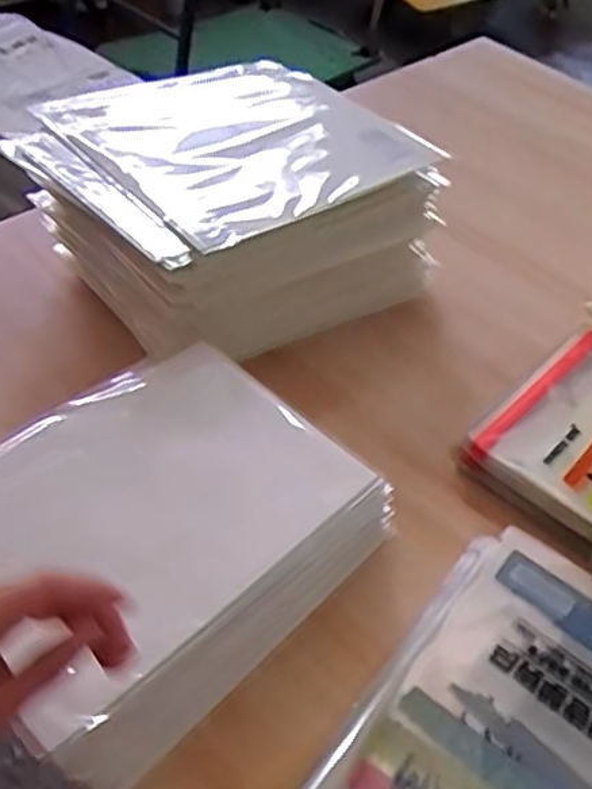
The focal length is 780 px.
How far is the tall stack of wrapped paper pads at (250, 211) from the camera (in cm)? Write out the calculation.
Opposite edges: (2, 154), (448, 154)
Real size ≈ 46.2 cm
Size in pixels = 448 - 2 = 446 px
Depth = focal length × real size / size in pixels = 780 × 46.2 / 446 = 80.8 cm
